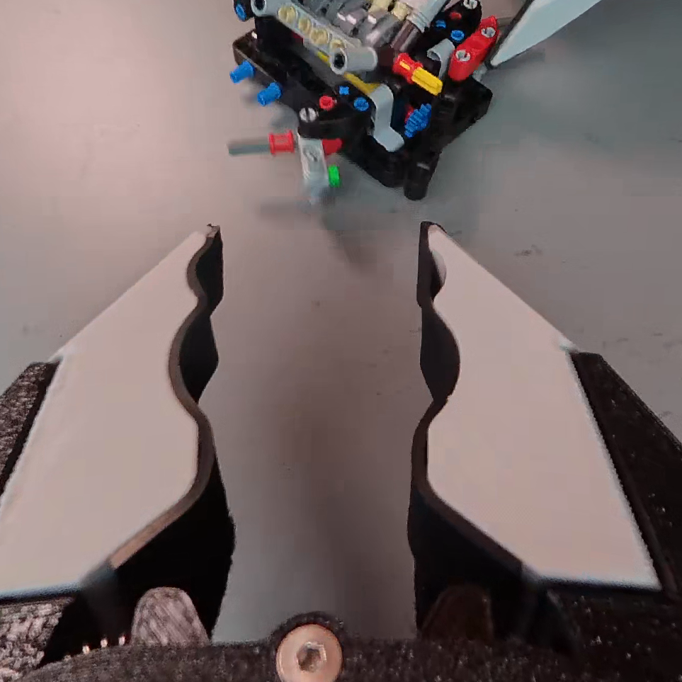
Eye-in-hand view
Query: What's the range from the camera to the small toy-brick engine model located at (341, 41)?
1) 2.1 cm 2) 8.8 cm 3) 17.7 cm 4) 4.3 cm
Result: 3
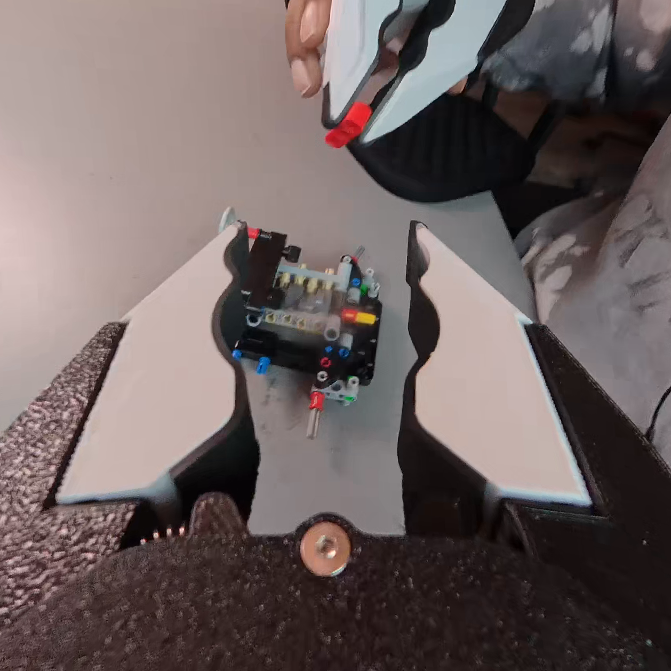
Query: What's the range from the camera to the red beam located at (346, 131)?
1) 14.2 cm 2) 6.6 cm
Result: 1
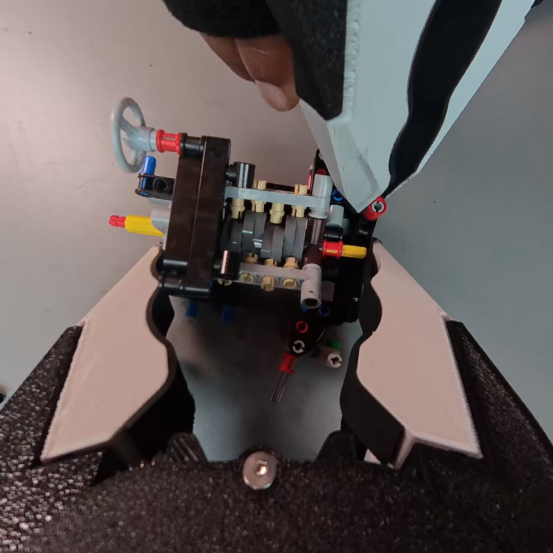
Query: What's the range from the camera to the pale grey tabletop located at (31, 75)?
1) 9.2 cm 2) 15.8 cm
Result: 2
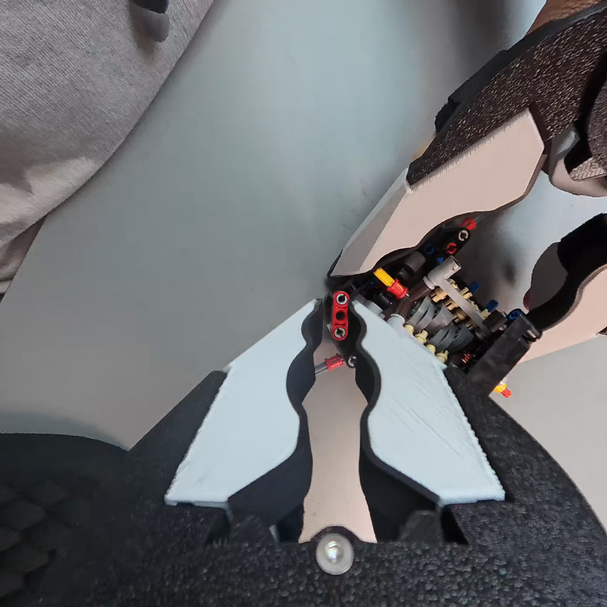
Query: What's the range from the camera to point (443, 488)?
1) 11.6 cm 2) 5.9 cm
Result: 2
